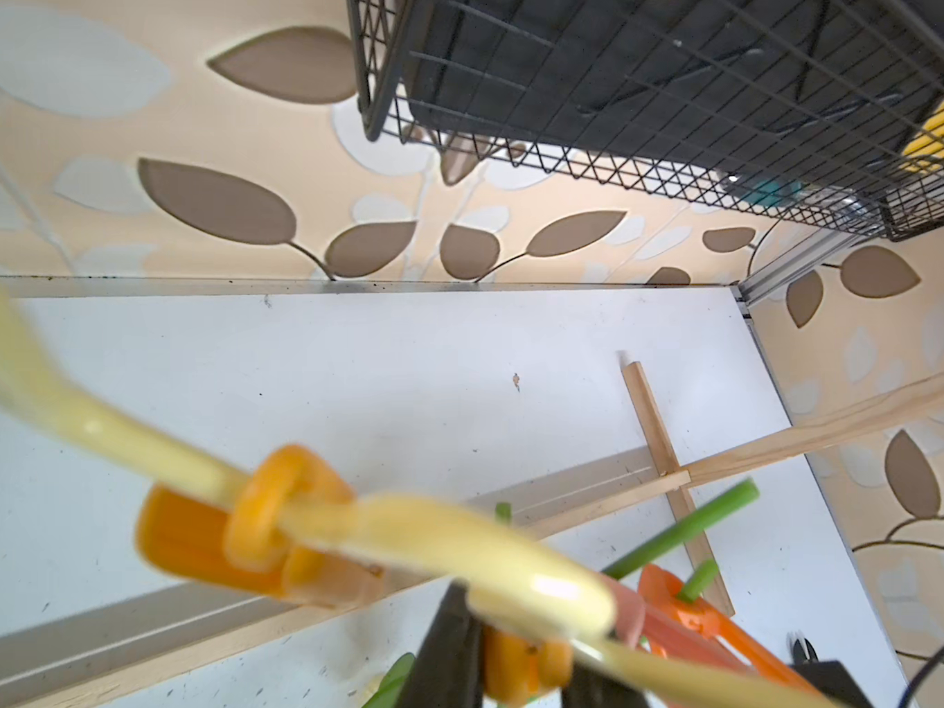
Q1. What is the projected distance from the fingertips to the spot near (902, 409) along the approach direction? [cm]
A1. Only counting the approach direction, the spot near (902, 409) is forward of the fingertip plane by 22.7 cm.

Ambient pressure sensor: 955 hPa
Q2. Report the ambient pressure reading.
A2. The ambient pressure is 955 hPa.

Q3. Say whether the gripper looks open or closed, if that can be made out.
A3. It can't be made out clearly, because blurry objects in the foreground block the view of the gripper.

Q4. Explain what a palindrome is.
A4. A palindrome is a word or phrase that reads the same backwards as forwards, such as "level".

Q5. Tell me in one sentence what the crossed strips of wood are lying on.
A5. The wooden strips are on a white surface.

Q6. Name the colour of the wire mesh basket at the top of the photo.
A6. Black

